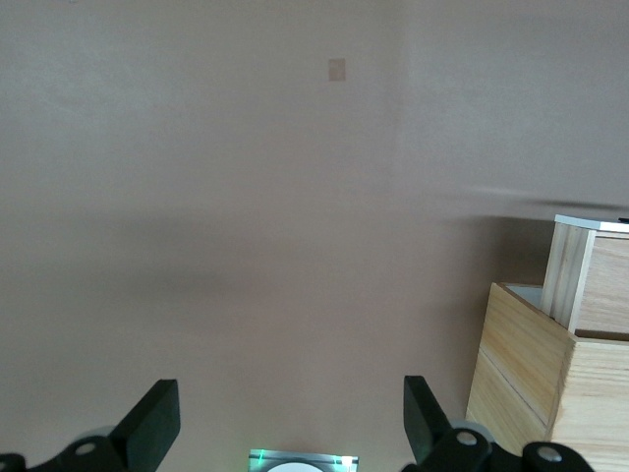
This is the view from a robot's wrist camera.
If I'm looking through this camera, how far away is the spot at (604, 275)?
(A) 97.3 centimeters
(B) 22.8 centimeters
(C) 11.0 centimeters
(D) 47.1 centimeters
D
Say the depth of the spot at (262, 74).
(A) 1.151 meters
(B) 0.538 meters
B
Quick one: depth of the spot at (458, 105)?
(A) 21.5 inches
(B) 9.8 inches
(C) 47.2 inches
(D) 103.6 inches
A
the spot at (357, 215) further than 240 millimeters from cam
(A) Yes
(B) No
A
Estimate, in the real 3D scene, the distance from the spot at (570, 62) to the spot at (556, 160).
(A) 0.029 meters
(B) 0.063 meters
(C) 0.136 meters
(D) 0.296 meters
C
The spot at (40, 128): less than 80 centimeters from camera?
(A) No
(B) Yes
B
